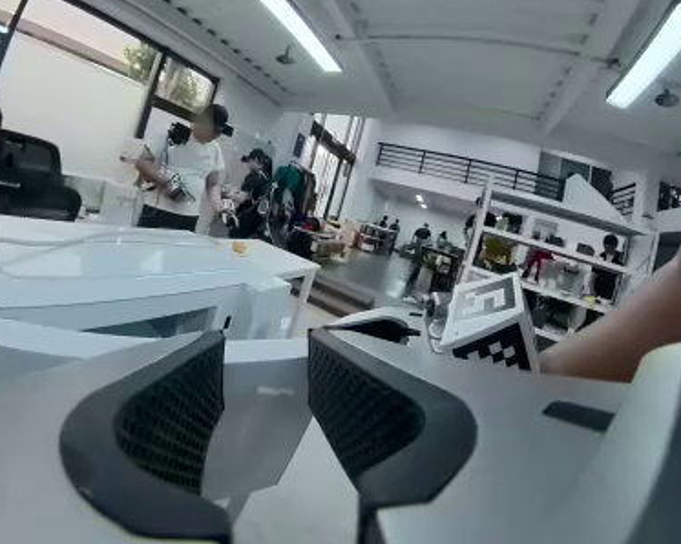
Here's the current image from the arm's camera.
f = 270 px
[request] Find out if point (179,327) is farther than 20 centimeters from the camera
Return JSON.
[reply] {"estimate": true}
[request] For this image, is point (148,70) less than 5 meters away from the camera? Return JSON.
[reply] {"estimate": true}
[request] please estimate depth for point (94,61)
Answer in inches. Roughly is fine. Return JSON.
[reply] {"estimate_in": 59}
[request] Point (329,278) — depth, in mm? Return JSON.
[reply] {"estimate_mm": 3986}
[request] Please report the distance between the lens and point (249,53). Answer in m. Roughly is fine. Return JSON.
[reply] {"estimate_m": 2.65}
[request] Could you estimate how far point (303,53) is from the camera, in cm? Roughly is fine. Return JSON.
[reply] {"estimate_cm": 252}
